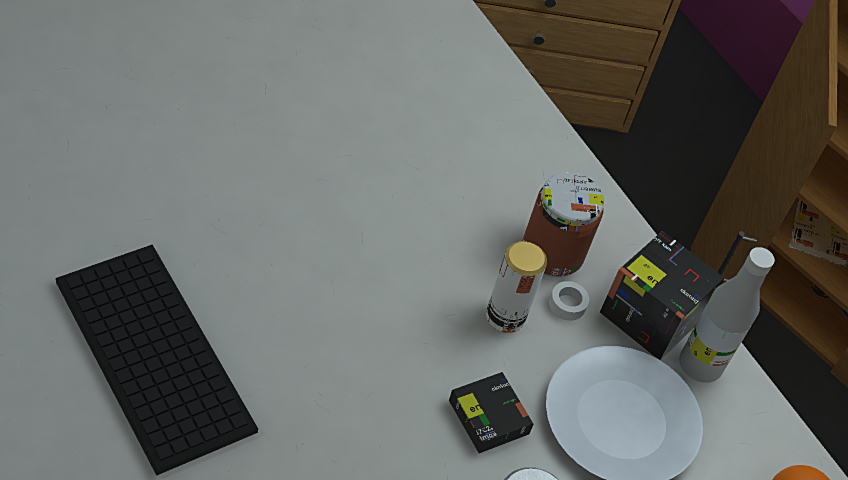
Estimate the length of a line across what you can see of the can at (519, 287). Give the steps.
Real size ≈ 5.2 cm
Edge pixels: (496, 280), (535, 293)
Size in pixels = √((535 - 496)² + (293 - 280)²) = 41 px
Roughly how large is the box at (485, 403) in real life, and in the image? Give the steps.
Real size ≈ 8.5 cm
Edge pixels: (474, 382), (507, 441)
Size in pixels = √((507 - 474)² + (441 - 382)²) = 68 px
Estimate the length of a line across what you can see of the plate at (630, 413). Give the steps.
Real size ≈ 19.9 cm
Edge pixels: (547, 413), (700, 413)
Size in pixels = 700 - 547 = 153 px
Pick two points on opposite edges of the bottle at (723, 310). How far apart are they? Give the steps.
Real size ≈ 5.9 cm
Edge pixels: (708, 301), (750, 326)
Size in pixels = √((750 - 708)² + (326 - 301)²) = 49 px
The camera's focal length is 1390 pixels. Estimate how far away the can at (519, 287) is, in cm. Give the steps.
Depth = focal length × real size / size in pixels = 1390 × 5.2 / 41 = 176.3 cm
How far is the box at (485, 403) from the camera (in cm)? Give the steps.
Depth = focal length × real size / size in pixels = 1390 × 8.5 / 68 = 173.8 cm
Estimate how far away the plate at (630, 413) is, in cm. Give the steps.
Depth = focal length × real size / size in pixels = 1390 × 19.9 / 153 = 180.8 cm
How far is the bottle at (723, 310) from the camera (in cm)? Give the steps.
Depth = focal length × real size / size in pixels = 1390 × 5.9 / 49 = 167.4 cm
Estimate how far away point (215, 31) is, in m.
2.053
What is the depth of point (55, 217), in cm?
179.9
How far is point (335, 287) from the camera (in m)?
1.800
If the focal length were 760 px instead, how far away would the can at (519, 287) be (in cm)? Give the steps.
Depth = focal length × real size / size in pixels = 760 × 5.2 / 41 = 96.4 cm
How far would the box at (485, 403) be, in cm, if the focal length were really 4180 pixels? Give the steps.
Depth = focal length × real size / size in pixels = 4180 × 8.5 / 68 = 522.5 cm
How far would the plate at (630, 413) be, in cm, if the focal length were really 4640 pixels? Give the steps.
Depth = focal length × real size / size in pixels = 4640 × 19.9 / 153 = 603.5 cm
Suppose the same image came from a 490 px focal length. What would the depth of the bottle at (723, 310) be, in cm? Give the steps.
Depth = focal length × real size / size in pixels = 490 × 5.9 / 49 = 59.0 cm
